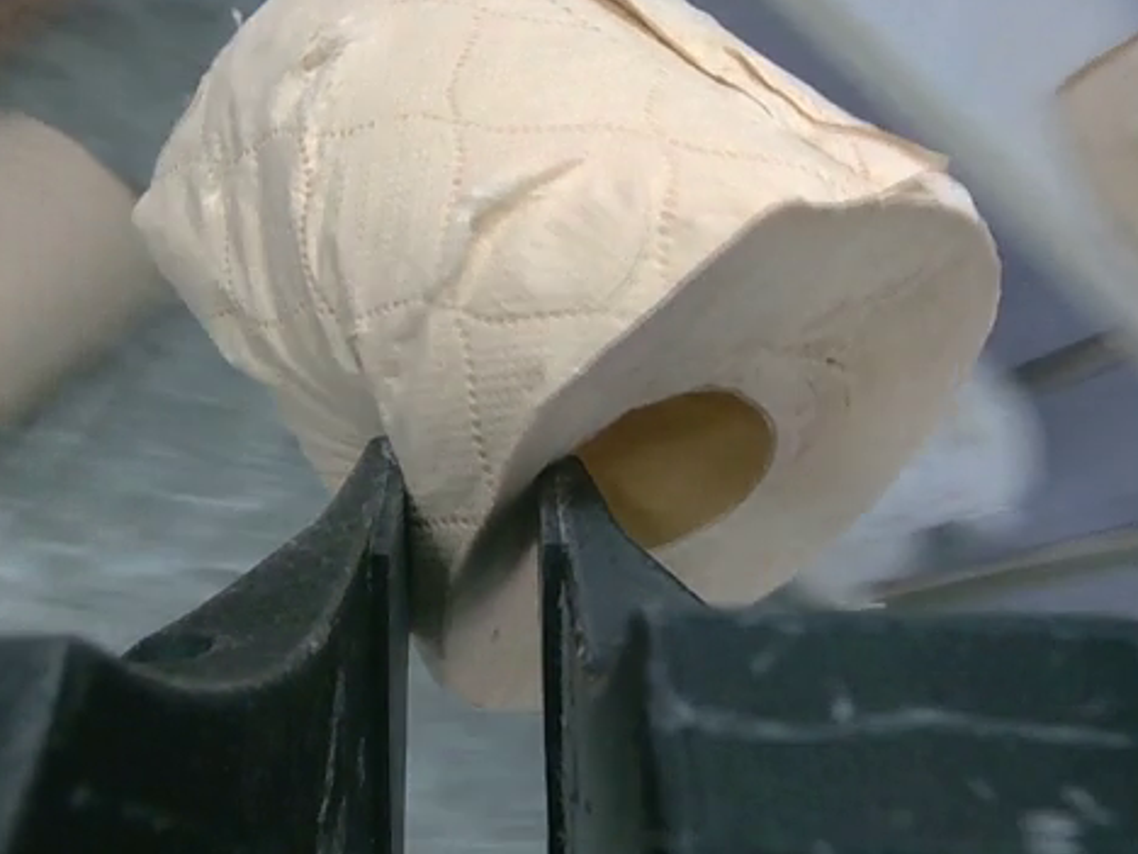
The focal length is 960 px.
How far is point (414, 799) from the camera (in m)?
0.506
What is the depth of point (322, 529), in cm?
10.4
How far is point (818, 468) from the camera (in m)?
0.168
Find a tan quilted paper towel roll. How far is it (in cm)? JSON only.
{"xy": [511, 237], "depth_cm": 11.6}
